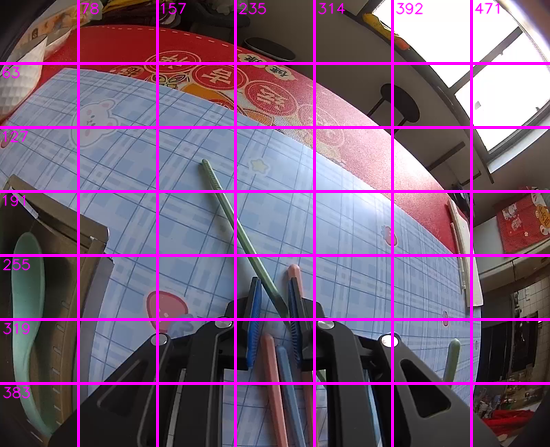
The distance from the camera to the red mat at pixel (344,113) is 11.5 inches.
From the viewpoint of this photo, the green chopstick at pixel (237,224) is 5.4 inches away.
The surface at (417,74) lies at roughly 25.1 inches from the camera.
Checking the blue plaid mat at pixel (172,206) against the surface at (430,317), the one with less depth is the blue plaid mat at pixel (172,206).
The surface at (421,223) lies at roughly 10.6 inches from the camera.
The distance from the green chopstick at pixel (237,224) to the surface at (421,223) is 11.2 inches.
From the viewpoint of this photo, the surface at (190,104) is 6.6 inches away.
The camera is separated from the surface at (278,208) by 6.4 inches.
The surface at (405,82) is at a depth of 27.7 inches.
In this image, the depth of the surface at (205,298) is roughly 4.5 inches.
